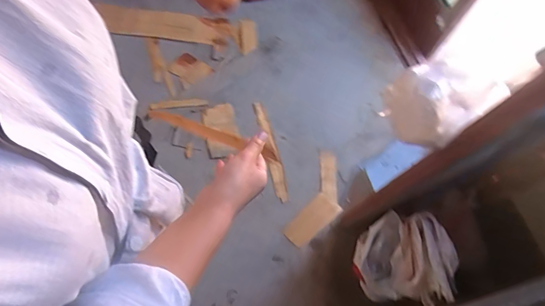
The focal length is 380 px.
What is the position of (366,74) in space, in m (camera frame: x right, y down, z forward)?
(0.436, -0.365, 1.763)

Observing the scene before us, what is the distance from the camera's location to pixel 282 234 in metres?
1.461

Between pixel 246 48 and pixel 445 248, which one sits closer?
pixel 445 248

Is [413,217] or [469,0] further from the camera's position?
[469,0]

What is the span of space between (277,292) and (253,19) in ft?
4.062

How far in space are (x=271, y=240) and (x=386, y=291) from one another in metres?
0.481

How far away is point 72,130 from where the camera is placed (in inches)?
9.87

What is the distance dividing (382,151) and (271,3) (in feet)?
2.871

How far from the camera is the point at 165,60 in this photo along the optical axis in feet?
5.665

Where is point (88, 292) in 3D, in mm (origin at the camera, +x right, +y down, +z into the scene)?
(-155, 117, 319)

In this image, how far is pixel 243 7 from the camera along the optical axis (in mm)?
1809

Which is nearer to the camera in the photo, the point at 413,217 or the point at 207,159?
the point at 413,217

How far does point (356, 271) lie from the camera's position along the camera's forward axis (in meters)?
1.349

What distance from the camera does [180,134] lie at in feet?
5.017

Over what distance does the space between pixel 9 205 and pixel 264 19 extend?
5.798 ft

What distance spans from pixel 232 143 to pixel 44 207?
45.4cm

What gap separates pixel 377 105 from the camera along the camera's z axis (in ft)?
5.482

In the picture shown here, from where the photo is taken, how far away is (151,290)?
0.329 m

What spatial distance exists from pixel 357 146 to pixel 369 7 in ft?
2.386

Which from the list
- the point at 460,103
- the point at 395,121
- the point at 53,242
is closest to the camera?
the point at 53,242

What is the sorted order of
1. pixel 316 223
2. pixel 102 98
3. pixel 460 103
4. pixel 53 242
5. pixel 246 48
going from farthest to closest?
pixel 246 48
pixel 316 223
pixel 460 103
pixel 102 98
pixel 53 242

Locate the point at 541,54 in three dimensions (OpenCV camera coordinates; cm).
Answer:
(34.8, -12.8, 49.0)

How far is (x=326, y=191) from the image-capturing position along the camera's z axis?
152.3 cm
